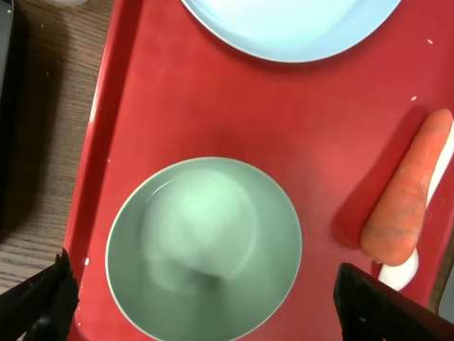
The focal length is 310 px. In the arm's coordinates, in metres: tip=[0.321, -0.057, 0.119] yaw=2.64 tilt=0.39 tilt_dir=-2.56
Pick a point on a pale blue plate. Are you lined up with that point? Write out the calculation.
Pale blue plate: at (288, 31)
Going straight down, the gripper lands at: (170, 198)
Offset right in the picture ≈ 0.083 m
Offset up in the picture ≈ 0.120 m
Picture right, in the arm's axes = (cos(yaw), sin(yaw)) = (cos(2.64), sin(2.64)) = (-0.877, 0.481)
Picture up, in the arm's axes = (-sin(yaw), cos(yaw)) = (-0.481, -0.877)
Move = offset right × picture right + offset up × picture up = 0.083 × (-0.877, 0.481) + 0.120 × (-0.481, -0.877) = (-0.131, -0.065) m
Goal = tip + move = (0.321, -0.057) + (-0.131, -0.065) = (0.190, -0.122) m
Length of the move = √((-0.131)² + (-0.065)²) = 0.146 m
Lined up (within 0.02 m)? 0.146 ≥ 0.02, so no
